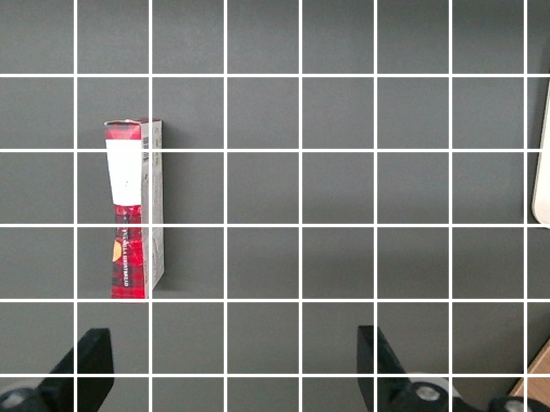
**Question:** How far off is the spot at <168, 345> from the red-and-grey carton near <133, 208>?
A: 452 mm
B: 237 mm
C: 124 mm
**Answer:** B

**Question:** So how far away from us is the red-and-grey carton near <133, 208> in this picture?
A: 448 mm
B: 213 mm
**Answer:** A

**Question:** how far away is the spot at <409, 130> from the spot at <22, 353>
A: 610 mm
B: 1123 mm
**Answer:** A

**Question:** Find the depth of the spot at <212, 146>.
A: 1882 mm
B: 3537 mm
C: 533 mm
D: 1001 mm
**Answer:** C

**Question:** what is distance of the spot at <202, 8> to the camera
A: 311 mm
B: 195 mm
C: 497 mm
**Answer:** C

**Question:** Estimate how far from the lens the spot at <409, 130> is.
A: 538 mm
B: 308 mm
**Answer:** A

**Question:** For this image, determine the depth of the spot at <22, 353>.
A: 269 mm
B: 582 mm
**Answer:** B

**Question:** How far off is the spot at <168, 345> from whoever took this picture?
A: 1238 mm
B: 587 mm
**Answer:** B

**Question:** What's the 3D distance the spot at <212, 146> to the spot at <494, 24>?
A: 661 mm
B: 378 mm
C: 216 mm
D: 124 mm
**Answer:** B

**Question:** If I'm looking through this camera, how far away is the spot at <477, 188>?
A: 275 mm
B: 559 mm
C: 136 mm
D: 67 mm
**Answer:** B

